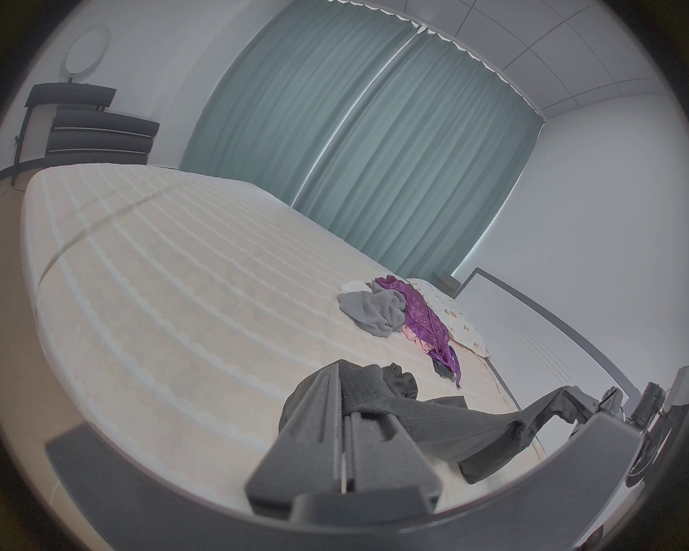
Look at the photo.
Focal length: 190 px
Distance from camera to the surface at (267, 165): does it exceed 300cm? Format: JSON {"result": false}
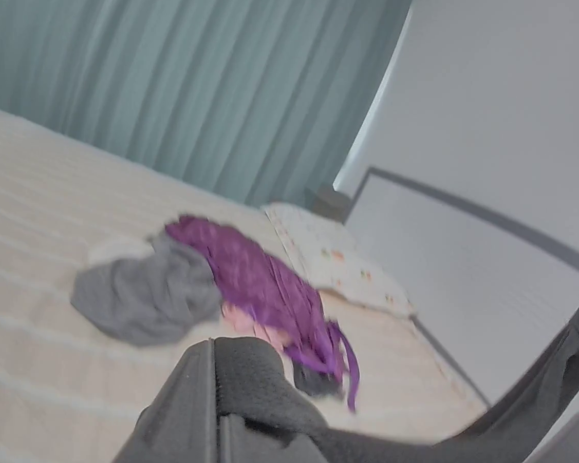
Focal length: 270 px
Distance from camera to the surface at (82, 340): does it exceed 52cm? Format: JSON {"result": false}
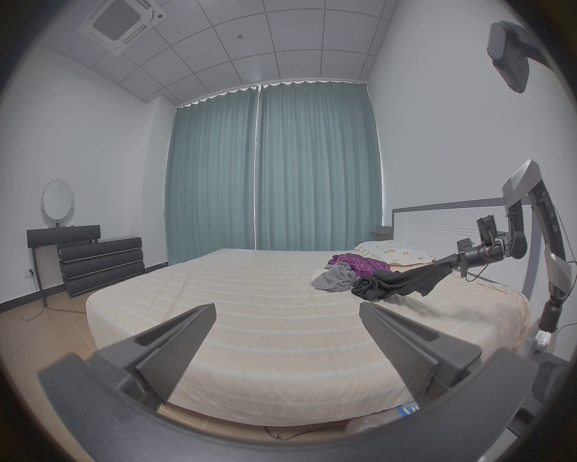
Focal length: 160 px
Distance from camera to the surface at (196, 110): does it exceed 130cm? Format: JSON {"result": true}
